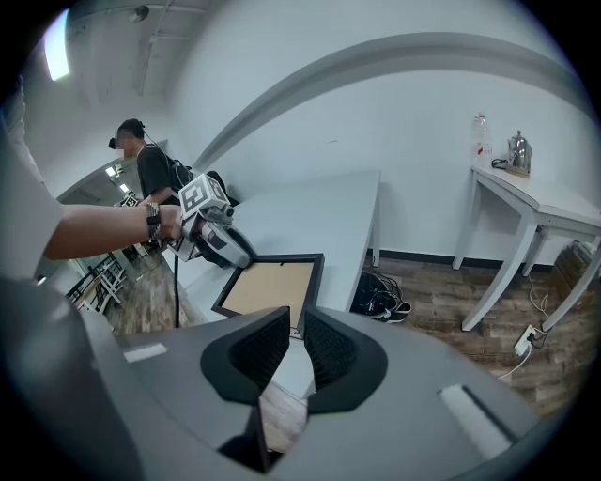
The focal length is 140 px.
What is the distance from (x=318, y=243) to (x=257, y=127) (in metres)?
1.31

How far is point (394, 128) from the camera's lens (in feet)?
1.97

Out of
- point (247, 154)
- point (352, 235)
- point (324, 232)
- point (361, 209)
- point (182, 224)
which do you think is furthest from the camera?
point (247, 154)

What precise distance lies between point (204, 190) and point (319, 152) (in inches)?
37.00

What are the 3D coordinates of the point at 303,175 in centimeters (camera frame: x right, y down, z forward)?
(1.7, -51.8, 110.0)

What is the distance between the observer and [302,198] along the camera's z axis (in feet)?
2.06

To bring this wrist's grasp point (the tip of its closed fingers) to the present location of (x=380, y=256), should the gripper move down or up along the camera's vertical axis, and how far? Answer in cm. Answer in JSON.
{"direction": "down", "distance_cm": 10.6}

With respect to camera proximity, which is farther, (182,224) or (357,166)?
(357,166)

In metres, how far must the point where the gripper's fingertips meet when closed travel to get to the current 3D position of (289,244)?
0.22

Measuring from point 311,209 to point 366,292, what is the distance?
62.6 centimetres

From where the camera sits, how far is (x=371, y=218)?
32.0 cm

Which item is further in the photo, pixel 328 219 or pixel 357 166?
pixel 357 166

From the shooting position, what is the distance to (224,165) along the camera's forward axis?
5.056 ft

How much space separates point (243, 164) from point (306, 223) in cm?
140.3

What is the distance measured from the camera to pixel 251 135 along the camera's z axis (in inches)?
44.09

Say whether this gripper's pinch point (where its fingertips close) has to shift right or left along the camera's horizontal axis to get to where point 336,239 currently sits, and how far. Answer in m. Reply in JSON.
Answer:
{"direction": "right", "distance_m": 0.080}

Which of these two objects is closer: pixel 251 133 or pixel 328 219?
pixel 328 219

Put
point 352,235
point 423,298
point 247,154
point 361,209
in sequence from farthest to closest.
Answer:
1. point 247,154
2. point 423,298
3. point 361,209
4. point 352,235

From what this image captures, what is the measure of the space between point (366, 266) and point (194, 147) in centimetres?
254.6

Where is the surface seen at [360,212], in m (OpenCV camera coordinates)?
(0.157, -0.069, 0.362)

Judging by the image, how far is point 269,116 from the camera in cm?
93.1

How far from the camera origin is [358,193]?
0.50 m

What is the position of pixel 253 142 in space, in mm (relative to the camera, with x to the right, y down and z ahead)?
(-459, -911, 1154)

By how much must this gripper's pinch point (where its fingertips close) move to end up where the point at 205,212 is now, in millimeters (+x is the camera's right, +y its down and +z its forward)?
(-162, -98, 112)

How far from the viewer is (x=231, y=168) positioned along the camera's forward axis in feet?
4.96

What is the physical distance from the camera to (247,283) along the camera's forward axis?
0.21 m

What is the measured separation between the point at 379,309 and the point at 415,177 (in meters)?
0.81
